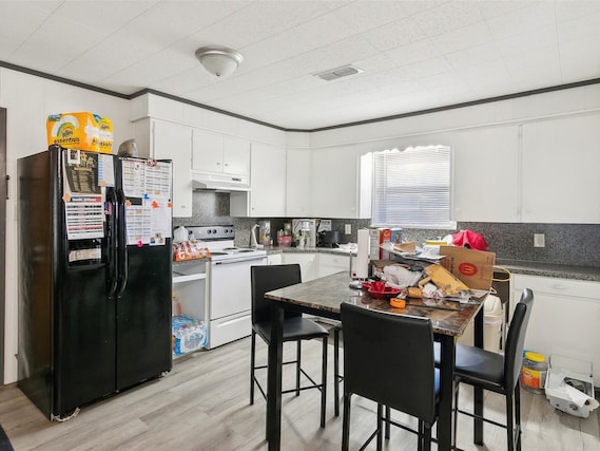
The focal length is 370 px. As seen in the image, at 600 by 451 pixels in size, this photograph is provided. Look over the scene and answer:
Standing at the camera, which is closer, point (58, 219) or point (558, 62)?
point (58, 219)

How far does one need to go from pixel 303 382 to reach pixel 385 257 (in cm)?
136

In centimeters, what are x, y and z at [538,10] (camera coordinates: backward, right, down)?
(-200, 128, -115)

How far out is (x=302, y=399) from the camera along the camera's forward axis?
2.62 meters

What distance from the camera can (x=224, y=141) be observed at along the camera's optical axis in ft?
12.9

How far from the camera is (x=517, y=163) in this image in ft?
11.0

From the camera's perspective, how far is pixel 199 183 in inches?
141

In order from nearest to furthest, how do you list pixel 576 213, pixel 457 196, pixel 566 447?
pixel 566 447, pixel 576 213, pixel 457 196

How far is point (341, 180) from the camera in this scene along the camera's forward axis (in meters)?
4.55

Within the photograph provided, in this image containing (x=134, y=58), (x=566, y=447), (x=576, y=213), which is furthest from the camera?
(x=576, y=213)

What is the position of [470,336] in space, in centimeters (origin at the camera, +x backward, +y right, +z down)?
(-299, 137, 89)

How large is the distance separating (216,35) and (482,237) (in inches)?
115

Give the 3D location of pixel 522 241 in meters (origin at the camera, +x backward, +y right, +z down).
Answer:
(-3.52, 2.10, 0.15)

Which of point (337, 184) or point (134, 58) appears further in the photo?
point (337, 184)

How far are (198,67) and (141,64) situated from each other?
1.37 feet

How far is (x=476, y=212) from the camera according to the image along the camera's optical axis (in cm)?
359

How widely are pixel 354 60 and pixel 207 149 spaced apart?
1.77 meters

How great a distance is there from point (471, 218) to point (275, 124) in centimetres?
247

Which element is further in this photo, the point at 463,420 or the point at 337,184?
the point at 337,184

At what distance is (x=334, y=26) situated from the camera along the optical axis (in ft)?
7.14

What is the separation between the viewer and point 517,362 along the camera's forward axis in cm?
167

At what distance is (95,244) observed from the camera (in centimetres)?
241

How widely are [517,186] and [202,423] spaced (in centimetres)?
320
